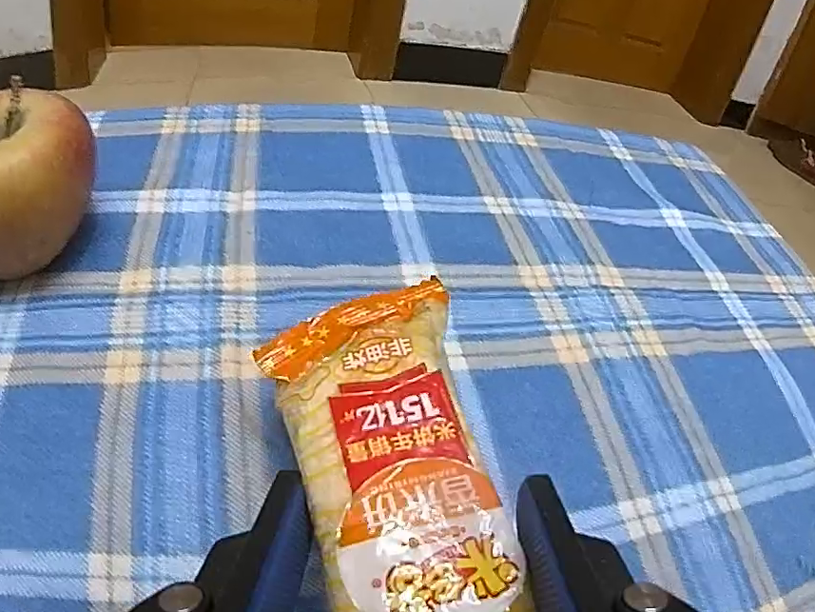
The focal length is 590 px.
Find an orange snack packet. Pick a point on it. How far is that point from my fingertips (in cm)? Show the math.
Where the fingertips would meet: at (421, 490), depth ≈ 13.1 cm
Orange snack packet: at (402, 498), depth ≈ 10.8 cm
Forward = object depth − fingertip depth = 10.8 − 13.1 = -2.3 cm
Right of the fingertips ≈ -0.3 cm
Down from the fingertips ≈ -0.4 cm
Distance = √(forward² + right² + down²) = √((-2.3)² + (-0.3)² + (-0.4)²) = 2.4 cm
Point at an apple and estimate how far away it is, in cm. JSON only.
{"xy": [5, 187], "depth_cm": 14.6}
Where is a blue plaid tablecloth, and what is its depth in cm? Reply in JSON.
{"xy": [618, 299], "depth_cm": 23.1}
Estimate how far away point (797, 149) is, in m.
1.965
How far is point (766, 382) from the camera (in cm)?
21.7
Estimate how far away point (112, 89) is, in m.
1.342
